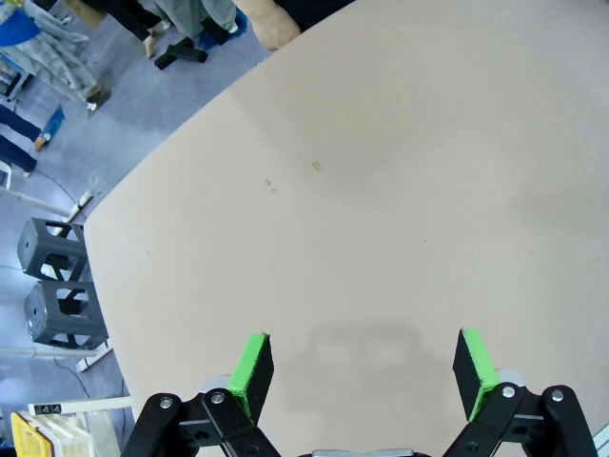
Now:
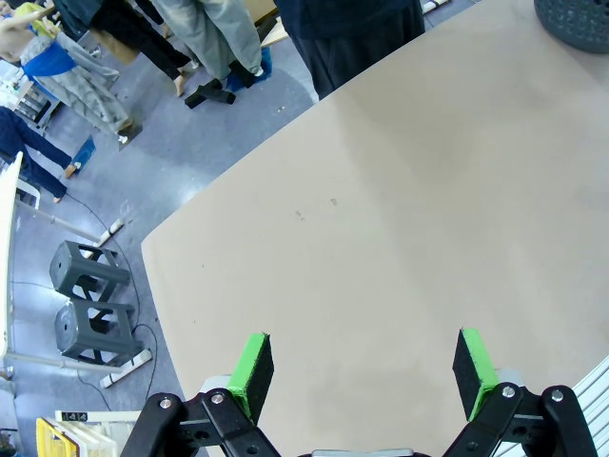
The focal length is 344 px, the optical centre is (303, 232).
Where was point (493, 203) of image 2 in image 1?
[533, 173]
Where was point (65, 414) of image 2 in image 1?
[38, 407]
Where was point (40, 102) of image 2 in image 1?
[11, 75]
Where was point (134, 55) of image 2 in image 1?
[101, 17]
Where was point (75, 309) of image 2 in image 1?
[43, 292]
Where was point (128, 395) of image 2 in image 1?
[105, 379]
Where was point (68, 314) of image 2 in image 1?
[36, 297]
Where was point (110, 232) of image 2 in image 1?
[79, 206]
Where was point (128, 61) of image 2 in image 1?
[95, 24]
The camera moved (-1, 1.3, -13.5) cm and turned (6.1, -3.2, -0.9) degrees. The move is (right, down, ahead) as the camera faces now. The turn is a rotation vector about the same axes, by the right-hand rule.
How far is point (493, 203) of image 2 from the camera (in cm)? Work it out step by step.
Same point in image 1: (533, 173)
Lens distortion: too large to triangulate
Estimated depth ≈ 40.6 cm
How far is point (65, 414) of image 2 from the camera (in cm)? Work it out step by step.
Same point in image 1: (38, 407)
Lens distortion: too large to triangulate
Estimated depth ≈ 106.4 cm
